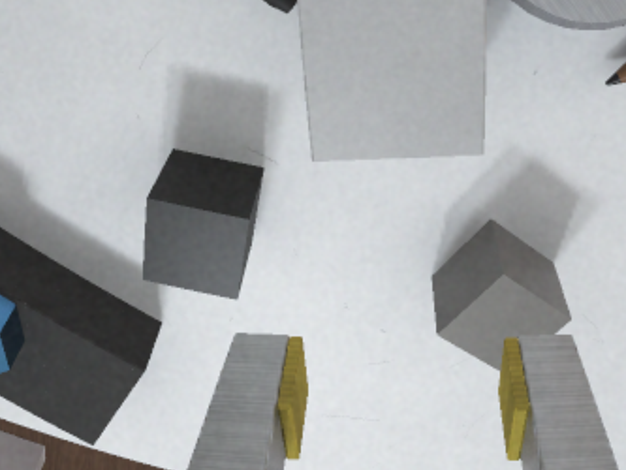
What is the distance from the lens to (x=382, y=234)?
0.32 metres

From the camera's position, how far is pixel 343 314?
1.136 ft

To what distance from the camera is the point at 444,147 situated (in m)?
0.23

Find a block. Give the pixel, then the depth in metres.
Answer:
[393, 55], 0.213 metres

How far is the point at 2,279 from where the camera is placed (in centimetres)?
31.5

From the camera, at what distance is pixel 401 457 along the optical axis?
1.329ft

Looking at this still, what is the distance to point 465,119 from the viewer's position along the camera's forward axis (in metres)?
0.22

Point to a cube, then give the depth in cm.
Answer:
(497,294), 28.2 cm

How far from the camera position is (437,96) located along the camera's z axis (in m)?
0.22
